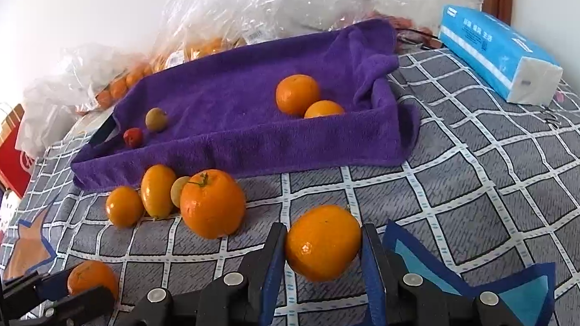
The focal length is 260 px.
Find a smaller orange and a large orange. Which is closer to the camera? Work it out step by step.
Smaller orange: pixel (323, 107), depth: about 18.4 cm
Large orange: pixel (298, 90), depth: about 21.2 cm
Depths: 18.4 < 21.2
Closer to the camera: smaller orange
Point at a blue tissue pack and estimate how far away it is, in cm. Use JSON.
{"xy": [524, 73], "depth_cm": 17.7}
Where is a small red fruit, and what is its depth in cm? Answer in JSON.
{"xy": [133, 138], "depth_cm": 22.4}
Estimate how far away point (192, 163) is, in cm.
17.6
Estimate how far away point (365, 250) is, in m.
0.102
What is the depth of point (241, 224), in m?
0.157
